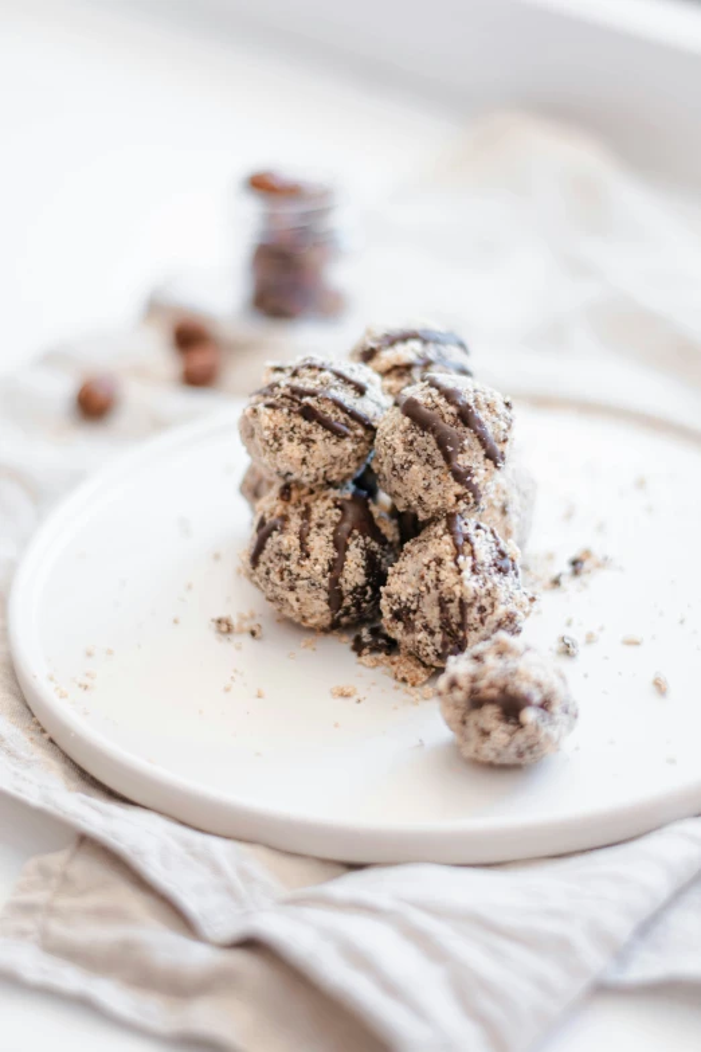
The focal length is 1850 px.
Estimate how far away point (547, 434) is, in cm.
63.6
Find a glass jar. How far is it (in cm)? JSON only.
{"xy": [294, 247], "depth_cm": 75.3}
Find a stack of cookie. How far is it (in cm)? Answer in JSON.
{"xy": [386, 495], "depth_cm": 54.3}
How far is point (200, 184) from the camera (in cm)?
95.6
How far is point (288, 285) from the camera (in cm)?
75.6
